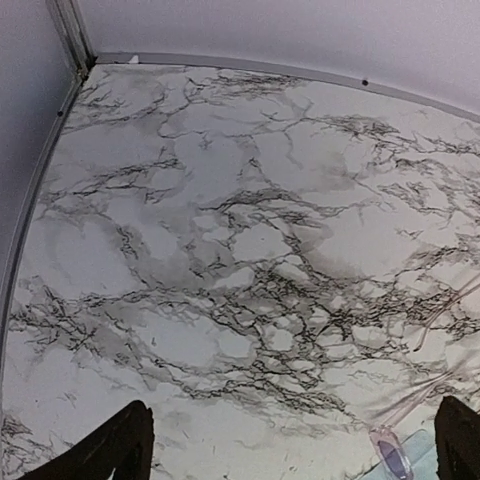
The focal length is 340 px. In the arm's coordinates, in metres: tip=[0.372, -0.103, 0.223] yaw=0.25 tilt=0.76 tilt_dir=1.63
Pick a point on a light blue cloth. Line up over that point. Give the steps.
Light blue cloth: at (422, 459)
Going straight down, the gripper lands at: (253, 376)
Error right in the picture ~ 0.177 m
Error up in the picture ~ -0.105 m
Picture right, in the arm's axes = (cos(yaw), sin(yaw)) = (cos(0.25), sin(0.25)) = (0.969, 0.247)
Picture up, in the arm's axes = (-sin(yaw), cos(yaw)) = (-0.247, 0.969)
Move = error right * picture right + error up * picture up = 0.177 * (0.969, 0.247) + (-0.105) * (-0.247, 0.969) = (0.197, -0.058) m
New position = tip + move = (0.372, -0.103) + (0.197, -0.058) = (0.569, -0.161) m
Length of the move = sqrt(0.197**2 + (-0.058)**2) = 0.205 m
Already lined up (within 0.02 m)? 0.205 >= 0.02, so no
